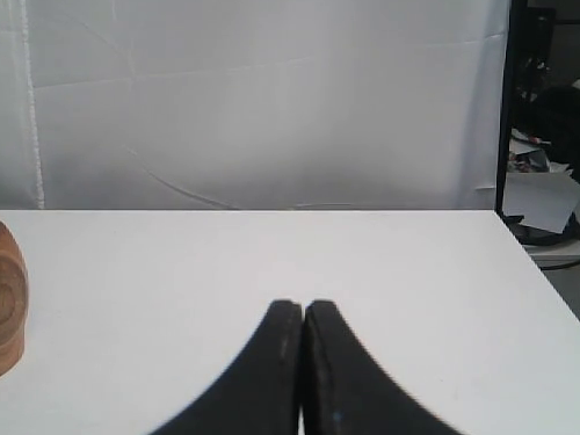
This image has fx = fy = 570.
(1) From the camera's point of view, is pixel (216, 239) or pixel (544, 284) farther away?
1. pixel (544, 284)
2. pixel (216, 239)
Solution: 2
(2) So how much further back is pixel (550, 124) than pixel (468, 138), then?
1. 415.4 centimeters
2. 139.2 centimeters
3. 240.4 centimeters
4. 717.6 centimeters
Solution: 3
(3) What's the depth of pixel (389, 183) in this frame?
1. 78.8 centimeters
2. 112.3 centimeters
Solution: 1
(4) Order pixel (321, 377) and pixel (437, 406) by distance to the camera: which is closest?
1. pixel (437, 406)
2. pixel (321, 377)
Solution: 2
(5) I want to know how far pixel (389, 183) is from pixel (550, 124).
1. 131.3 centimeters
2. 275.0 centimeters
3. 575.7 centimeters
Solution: 2
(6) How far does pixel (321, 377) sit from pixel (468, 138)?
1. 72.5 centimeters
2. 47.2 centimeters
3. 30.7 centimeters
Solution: 1
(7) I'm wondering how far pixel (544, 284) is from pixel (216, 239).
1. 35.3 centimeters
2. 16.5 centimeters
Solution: 1
